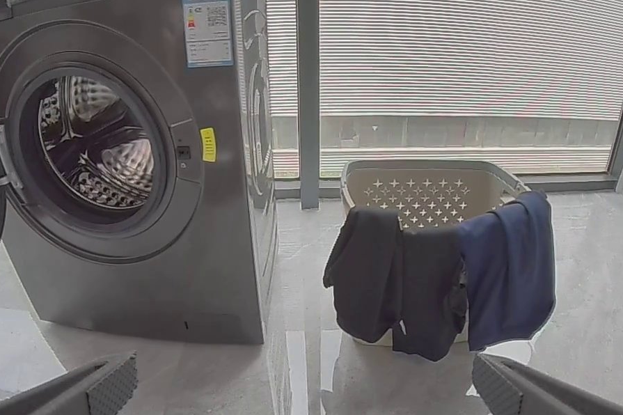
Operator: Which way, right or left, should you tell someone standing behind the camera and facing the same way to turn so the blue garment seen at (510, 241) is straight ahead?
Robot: Right
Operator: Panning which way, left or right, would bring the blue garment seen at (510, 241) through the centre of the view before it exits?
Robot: Right
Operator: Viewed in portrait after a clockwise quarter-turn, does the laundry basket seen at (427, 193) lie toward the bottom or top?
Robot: Bottom
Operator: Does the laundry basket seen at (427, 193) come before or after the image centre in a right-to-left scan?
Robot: Before
